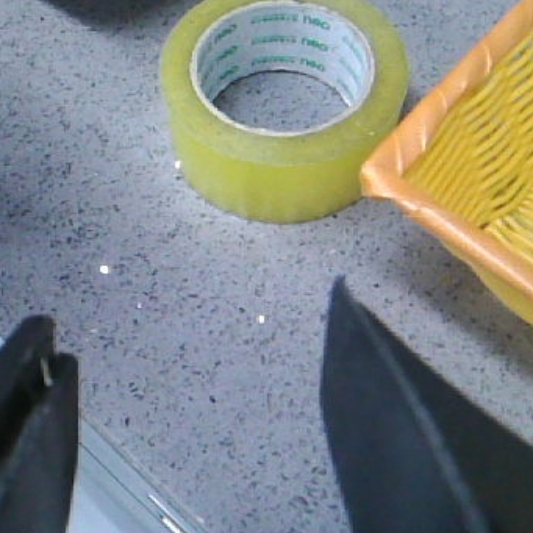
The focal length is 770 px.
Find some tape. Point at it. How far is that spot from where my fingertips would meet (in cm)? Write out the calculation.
Where the fingertips would meet: pixel (199, 366), depth ≈ 11.7 cm
Tape: pixel (311, 28), depth ≈ 37.7 cm
Ahead = object depth − fingertip depth = 37.7 − 11.7 = 26.0 cm
Right of the fingertips ≈ 6.2 cm
Down from the fingertips ≈ -9.4 cm
Total distance = √(ahead² + right² + down²) = √(26.0² + 6.2² + (-9.4)²) = 28.3 cm
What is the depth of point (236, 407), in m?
0.307
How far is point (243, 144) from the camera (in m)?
0.323
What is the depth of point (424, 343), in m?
0.315
